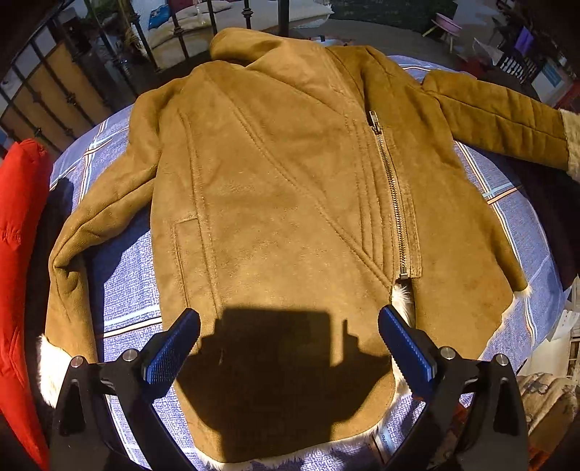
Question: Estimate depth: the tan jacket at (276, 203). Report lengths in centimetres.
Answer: 19.7 cm

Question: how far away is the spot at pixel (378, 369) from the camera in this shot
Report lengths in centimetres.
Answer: 16.9 cm

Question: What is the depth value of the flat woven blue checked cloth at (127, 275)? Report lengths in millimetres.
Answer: 211 mm

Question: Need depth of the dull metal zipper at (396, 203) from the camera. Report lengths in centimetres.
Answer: 19.9 cm

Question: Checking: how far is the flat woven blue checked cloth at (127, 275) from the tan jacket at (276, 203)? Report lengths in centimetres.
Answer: 19.5 cm

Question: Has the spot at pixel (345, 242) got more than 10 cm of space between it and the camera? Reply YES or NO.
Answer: YES

